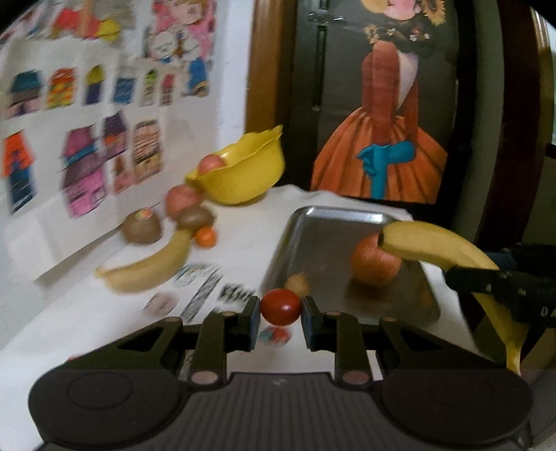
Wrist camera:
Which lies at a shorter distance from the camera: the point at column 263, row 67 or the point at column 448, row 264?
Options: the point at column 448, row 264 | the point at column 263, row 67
the point at column 448, row 264
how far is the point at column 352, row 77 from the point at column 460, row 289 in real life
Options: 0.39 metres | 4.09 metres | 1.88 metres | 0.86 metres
0.86 metres
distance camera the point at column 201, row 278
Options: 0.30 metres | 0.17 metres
0.30 metres
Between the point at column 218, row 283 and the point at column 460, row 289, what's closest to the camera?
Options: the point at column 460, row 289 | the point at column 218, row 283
the point at column 460, row 289
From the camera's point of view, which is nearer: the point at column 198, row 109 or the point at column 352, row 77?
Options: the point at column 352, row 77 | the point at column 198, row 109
the point at column 198, row 109
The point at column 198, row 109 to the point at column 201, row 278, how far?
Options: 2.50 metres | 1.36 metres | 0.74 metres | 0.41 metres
0.41 metres
